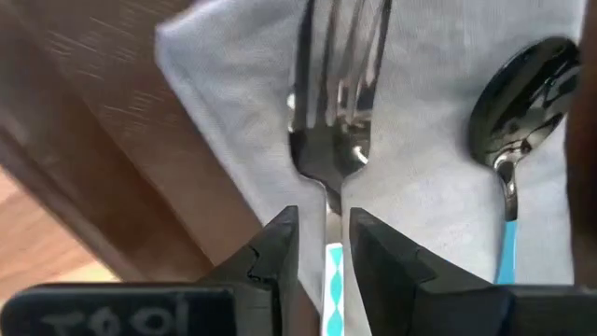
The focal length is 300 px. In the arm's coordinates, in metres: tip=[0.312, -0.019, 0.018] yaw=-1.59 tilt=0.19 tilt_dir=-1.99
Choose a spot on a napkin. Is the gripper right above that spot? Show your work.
Napkin: at (421, 187)
Spot straight below the gripper: (322, 210)
Offset right in the picture: about 0.039 m
Offset up in the picture: about 0.007 m
Picture right, in the arm's axes = (cos(yaw), sin(yaw)) = (cos(-1.59), sin(-1.59)) = (-0.019, -1.000)
Picture up, in the arm's axes = (-sin(yaw), cos(yaw)) = (1.000, -0.019)
Move = offset right * picture right + offset up * picture up = 0.039 * (-0.019, -1.000) + 0.007 * (1.000, -0.019) = (0.006, -0.039) m
New position = tip + move = (0.312, -0.019) + (0.006, -0.039) = (0.318, -0.058) m
Distance to move = sqrt(0.006^2 + (-0.039)^2) = 0.039 m
Lined up (within 0.02 m)? 0.039 >= 0.02, so no
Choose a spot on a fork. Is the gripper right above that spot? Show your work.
Fork: at (332, 140)
Spot straight below the gripper: (322, 210)
Offset right in the picture: about 0.002 m
Offset up in the picture: about 0.029 m
Picture right, in the arm's axes = (cos(yaw), sin(yaw)) = (cos(-1.59), sin(-1.59)) = (-0.019, -1.000)
Picture up, in the arm's axes = (-sin(yaw), cos(yaw)) = (1.000, -0.019)
Move = offset right * picture right + offset up * picture up = 0.002 * (-0.019, -1.000) + 0.029 * (1.000, -0.019) = (0.029, -0.003) m
New position = tip + move = (0.312, -0.019) + (0.029, -0.003) = (0.341, -0.022) m
Distance to move = sqrt(0.029^2 + (-0.003)^2) = 0.029 m
Lined up (within 0.02 m)? 0.029 >= 0.02, so no
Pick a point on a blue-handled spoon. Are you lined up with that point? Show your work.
Blue-handled spoon: at (518, 103)
Spot straight below the gripper: (322, 210)
Offset right in the picture: about 0.062 m
Offset up in the picture: about 0.041 m
Picture right, in the arm's axes = (cos(yaw), sin(yaw)) = (cos(-1.59), sin(-1.59)) = (-0.019, -1.000)
Picture up, in the arm's axes = (-sin(yaw), cos(yaw)) = (1.000, -0.019)
Move = offset right * picture right + offset up * picture up = 0.062 * (-0.019, -1.000) + 0.041 * (1.000, -0.019) = (0.040, -0.063) m
New position = tip + move = (0.312, -0.019) + (0.040, -0.063) = (0.352, -0.082) m
Distance to move = sqrt(0.040^2 + (-0.063)^2) = 0.075 m
Lined up (within 0.02 m)? 0.075 >= 0.02, so no
